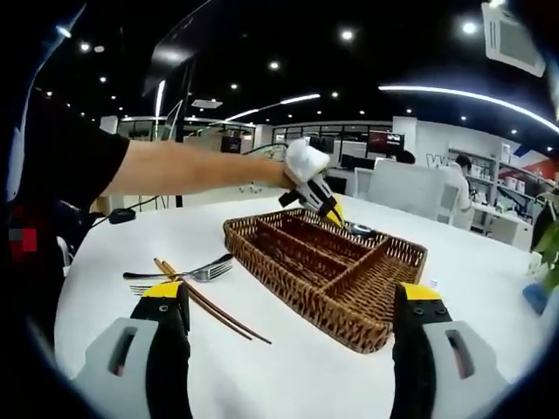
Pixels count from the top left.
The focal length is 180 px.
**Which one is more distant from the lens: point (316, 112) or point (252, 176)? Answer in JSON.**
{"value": "point (316, 112)"}

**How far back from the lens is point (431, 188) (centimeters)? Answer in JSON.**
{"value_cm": 73}

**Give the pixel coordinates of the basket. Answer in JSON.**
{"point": [293, 295]}

